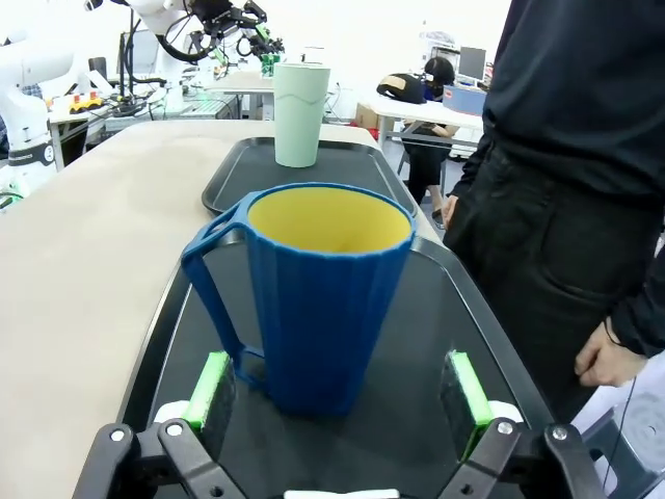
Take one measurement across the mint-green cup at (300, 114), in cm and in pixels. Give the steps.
Real size ~ 7.3 cm
Edges: (274, 113), (322, 116)
Size in pixels = sqrt((322 - 274)**2 + (116 - 113)**2) = 48 px
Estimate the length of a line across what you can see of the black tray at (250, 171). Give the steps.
Real size ~ 27.1 cm
Edges: (214, 175), (397, 177)
Size in pixels = sqrt((397 - 214)**2 + (177 - 175)**2) = 183 px
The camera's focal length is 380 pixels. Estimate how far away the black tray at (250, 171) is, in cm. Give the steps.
Depth = focal length * real size / size in pixels = 380 * 27.1 / 183 = 56.3 cm
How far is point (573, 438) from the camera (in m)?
0.076
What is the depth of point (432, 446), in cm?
19.5
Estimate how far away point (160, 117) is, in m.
1.554
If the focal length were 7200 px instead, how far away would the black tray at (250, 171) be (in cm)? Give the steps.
Depth = focal length * real size / size in pixels = 7200 * 27.1 / 183 = 1066.2 cm
